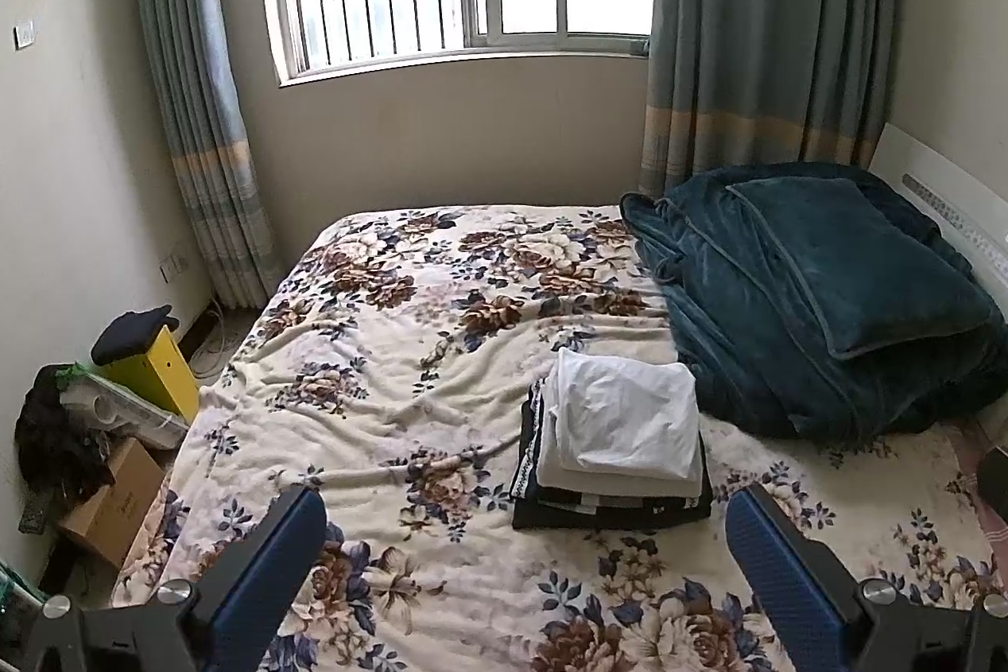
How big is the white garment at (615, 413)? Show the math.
Physical size ~ 25.2 cm
Endpoints: (547, 407), (698, 422)
Apparent size = sqrt((698 - 547)**2 + (422 - 407)**2) = 152 px
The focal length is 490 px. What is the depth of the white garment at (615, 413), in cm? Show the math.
Distance = focal length * physical size / apparent size = 490 * 25.2 / 152 = 81.2 cm
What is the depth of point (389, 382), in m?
1.052
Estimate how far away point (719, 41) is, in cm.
131.4
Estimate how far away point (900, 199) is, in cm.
111.3
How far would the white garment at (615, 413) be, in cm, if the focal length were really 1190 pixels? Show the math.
Distance = focal length * physical size / apparent size = 1190 * 25.2 / 152 = 197.3 cm
